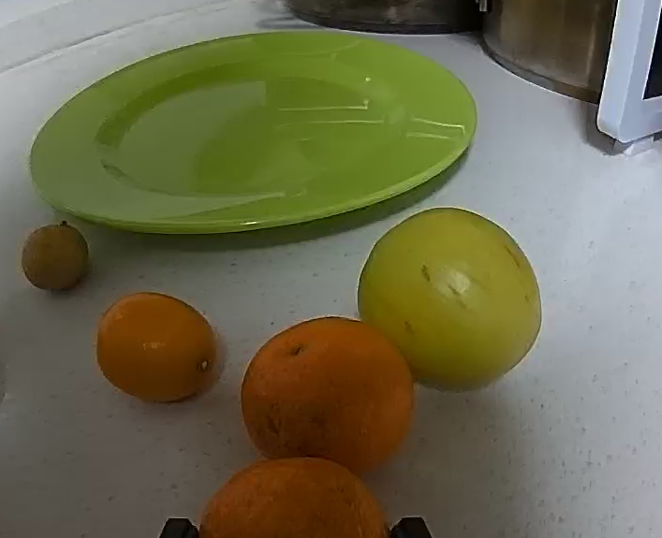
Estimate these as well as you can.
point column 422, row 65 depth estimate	31.5 centimeters
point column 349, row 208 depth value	20.7 centimeters
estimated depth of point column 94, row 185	23.8 centimeters
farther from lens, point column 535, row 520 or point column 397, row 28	Point column 397, row 28
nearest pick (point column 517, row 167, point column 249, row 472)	Point column 249, row 472
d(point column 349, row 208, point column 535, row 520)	12.2 centimeters
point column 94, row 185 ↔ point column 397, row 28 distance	27.9 centimeters
